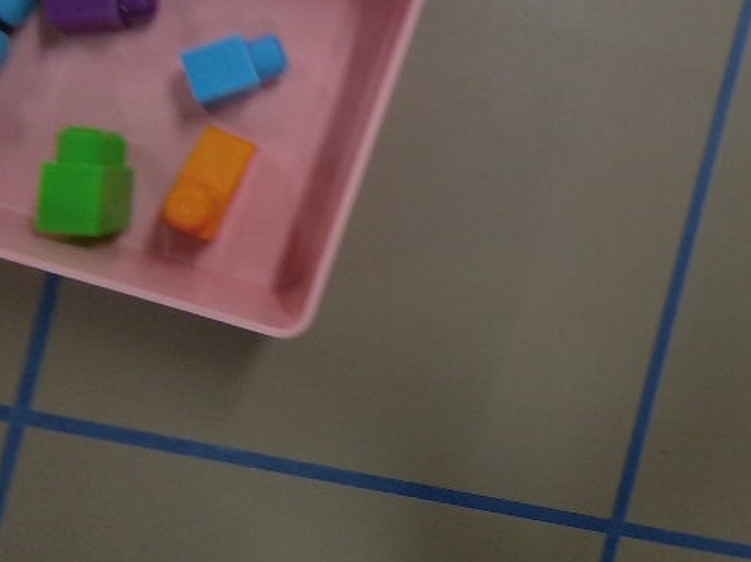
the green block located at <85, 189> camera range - 38.9 centimeters.
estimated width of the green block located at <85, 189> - 5.2 centimeters.
